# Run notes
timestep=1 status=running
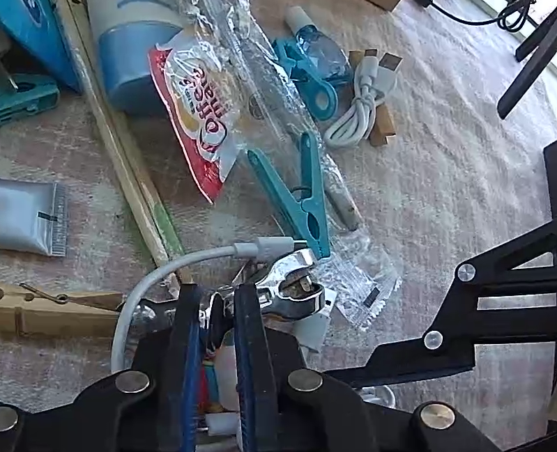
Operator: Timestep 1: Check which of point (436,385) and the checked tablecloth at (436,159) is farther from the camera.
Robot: checked tablecloth at (436,159)
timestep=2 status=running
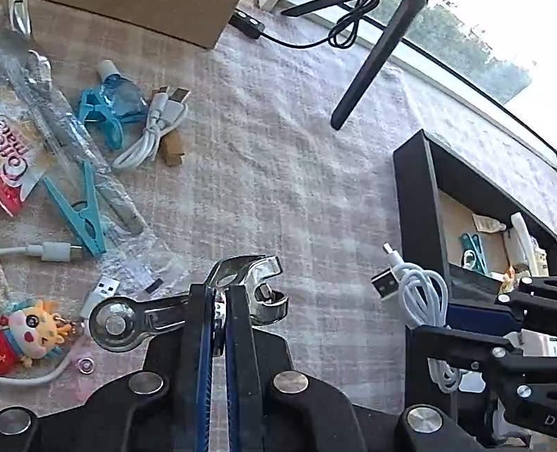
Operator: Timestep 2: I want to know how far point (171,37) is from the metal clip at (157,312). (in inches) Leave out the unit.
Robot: 11.6
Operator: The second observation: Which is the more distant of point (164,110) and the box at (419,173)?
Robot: box at (419,173)
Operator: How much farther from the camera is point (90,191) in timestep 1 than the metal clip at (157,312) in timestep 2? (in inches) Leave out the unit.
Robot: 1.2
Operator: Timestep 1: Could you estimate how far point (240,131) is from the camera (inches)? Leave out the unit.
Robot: 7.1
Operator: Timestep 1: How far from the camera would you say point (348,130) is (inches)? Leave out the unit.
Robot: 8.2
